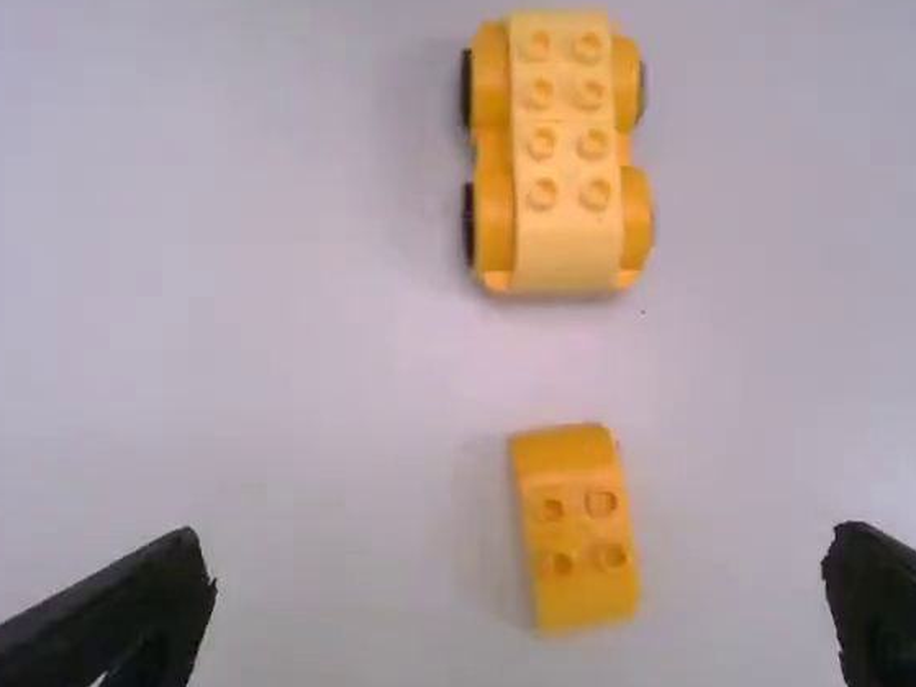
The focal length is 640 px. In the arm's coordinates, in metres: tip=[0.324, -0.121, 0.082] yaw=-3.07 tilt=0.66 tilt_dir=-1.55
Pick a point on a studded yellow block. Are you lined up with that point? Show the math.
Studded yellow block: pixel (566, 466)
Where the gripper would land if it went straight down: (507, 505)
Error right in the picture ≈ 0.018 m
Error up in the picture ≈ 0.013 m
Picture right, in the arm's axes = (cos(yaw), sin(yaw)) = (cos(-3.07), sin(-3.07)) = (-0.997, -0.072)
Picture up, in the arm's axes = (-sin(yaw), cos(yaw)) = (0.072, -0.997)
Move = error right × picture right + error up × picture up = 0.018 × (-0.997, -0.072) + 0.013 × (0.072, -0.997) = (-0.017, -0.014) m
New position = tip + move = (0.324, -0.121) + (-0.017, -0.014) = (0.307, -0.135) m
Distance to move = √((-0.017)² + (-0.014)²) = 0.022 m
Lined up (within 0.02 m)? 0.022 ≥ 0.02, so no
